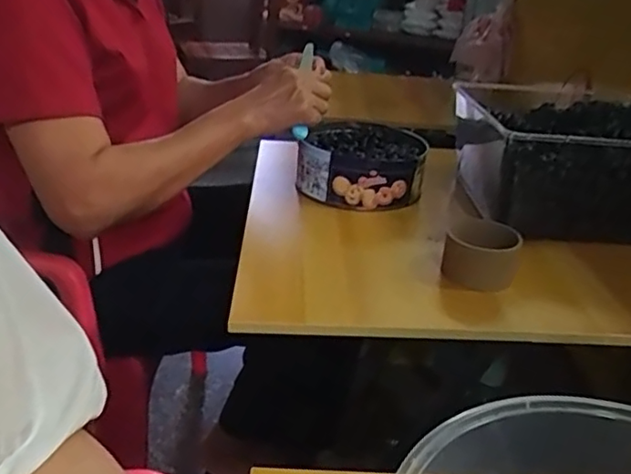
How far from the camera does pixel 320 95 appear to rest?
843 mm

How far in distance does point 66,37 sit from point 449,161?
0.67m

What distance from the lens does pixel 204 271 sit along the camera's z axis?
3.154 ft

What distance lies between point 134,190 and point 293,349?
0.67 m

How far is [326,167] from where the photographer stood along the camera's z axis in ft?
2.89

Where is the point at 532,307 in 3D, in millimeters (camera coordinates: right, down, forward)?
(236, 77, 664)

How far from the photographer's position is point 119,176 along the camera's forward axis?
0.72m

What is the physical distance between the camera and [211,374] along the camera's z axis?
1433 mm

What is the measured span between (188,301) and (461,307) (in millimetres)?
459

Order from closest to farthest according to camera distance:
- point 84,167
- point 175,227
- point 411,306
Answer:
point 411,306 < point 84,167 < point 175,227

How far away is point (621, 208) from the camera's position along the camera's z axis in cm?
78.1

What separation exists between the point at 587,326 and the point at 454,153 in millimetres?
565

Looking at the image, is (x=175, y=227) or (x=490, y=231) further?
(x=175, y=227)

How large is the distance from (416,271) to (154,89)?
1.577ft

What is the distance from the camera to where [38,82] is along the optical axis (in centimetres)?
67.7

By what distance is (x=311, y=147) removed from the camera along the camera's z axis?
2.909ft

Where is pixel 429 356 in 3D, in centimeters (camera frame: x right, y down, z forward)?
(26.5, 28.0, 143.0)

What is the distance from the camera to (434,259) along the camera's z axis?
2.499 feet

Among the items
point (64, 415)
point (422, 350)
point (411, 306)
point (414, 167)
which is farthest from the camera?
point (422, 350)

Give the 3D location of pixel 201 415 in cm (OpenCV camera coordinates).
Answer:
(-25.0, 39.3, 135.0)

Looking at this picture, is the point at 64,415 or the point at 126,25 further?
the point at 126,25

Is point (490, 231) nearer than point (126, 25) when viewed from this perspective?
Yes

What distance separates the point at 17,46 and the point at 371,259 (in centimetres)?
47.3
